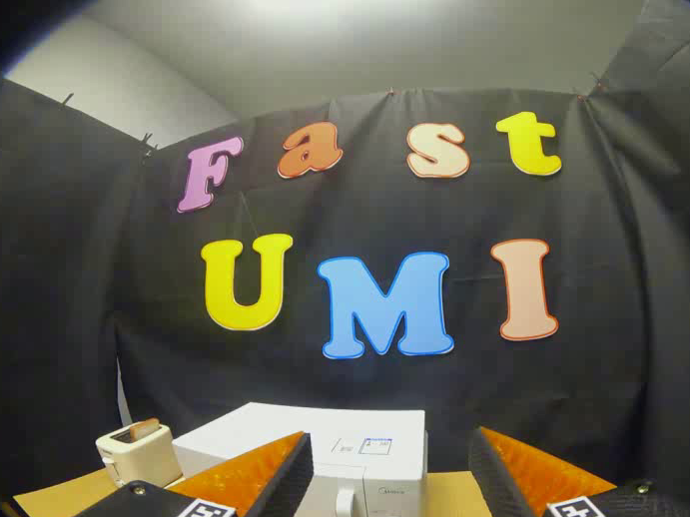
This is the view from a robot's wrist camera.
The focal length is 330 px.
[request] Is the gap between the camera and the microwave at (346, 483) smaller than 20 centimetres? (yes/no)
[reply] no
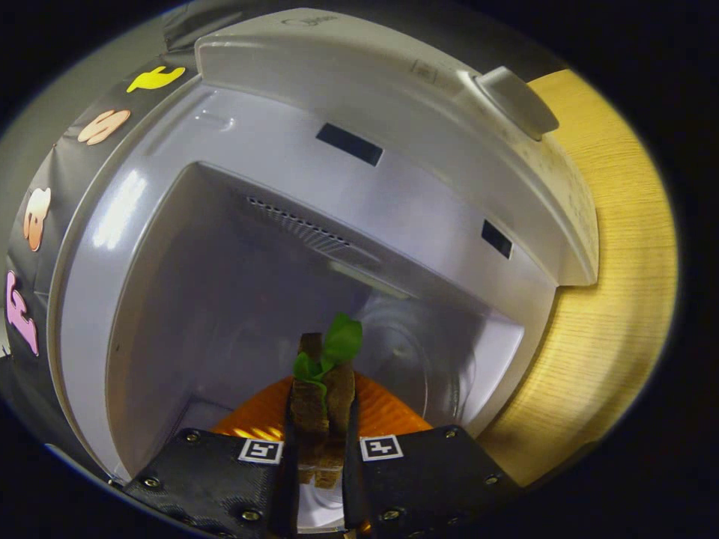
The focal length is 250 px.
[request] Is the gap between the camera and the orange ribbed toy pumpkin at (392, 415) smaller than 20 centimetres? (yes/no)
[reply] yes
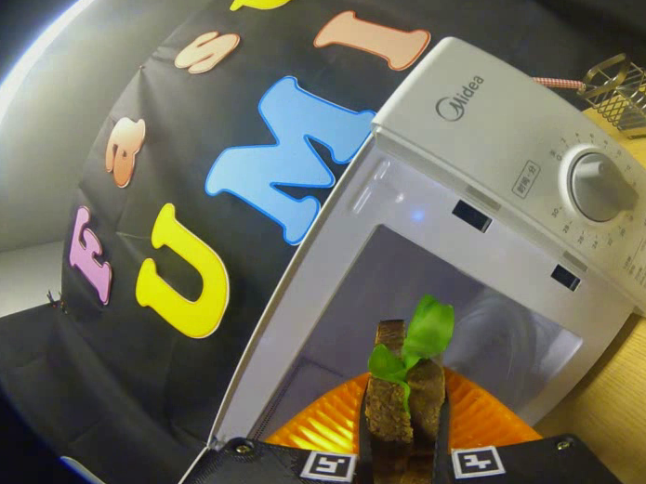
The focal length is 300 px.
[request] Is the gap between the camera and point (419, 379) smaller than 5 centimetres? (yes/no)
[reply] no
